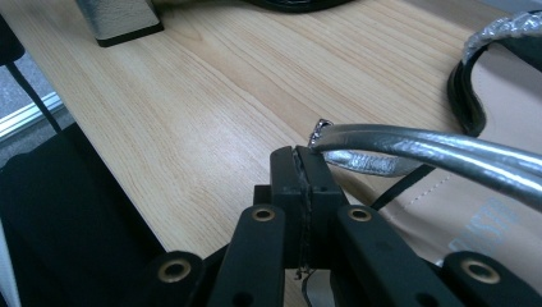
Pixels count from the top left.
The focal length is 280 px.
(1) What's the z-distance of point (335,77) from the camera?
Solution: 18.0 centimetres
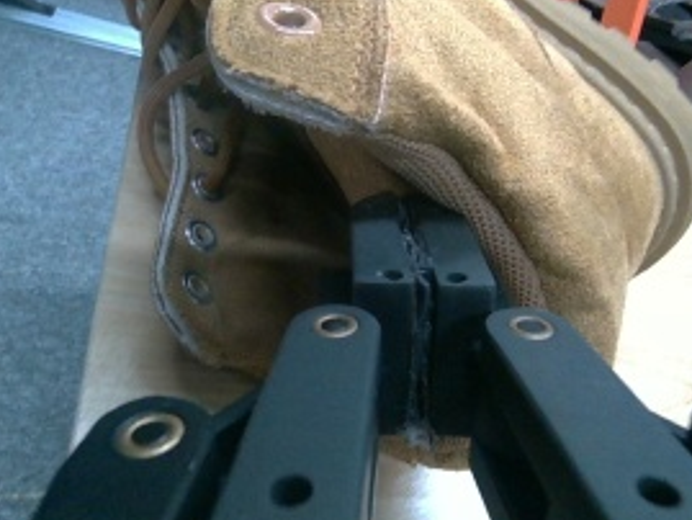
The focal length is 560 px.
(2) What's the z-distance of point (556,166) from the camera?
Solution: 10.3 centimetres
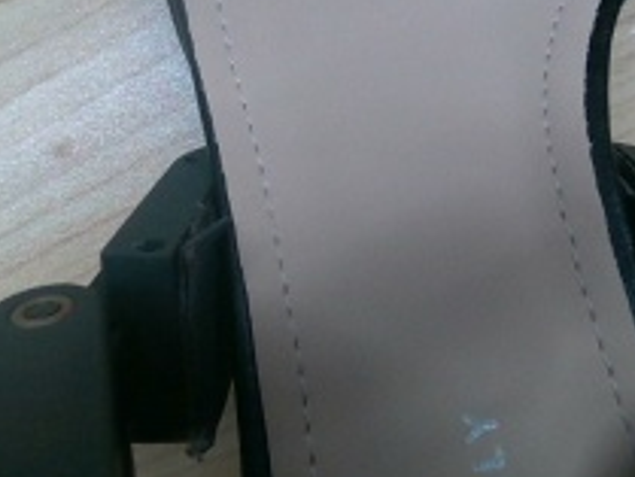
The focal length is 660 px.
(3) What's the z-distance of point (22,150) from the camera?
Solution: 11.0 centimetres
